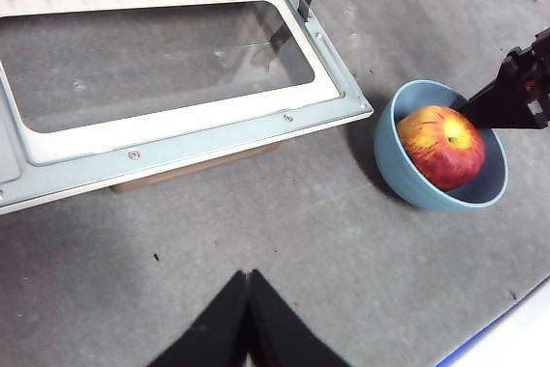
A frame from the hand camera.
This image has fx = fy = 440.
### How far would my fingertips travel in a straight line to get to the apple in centimeters?
28.0

### How far off is the bowl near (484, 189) from the hand's fingertips in centimeters?
31.6

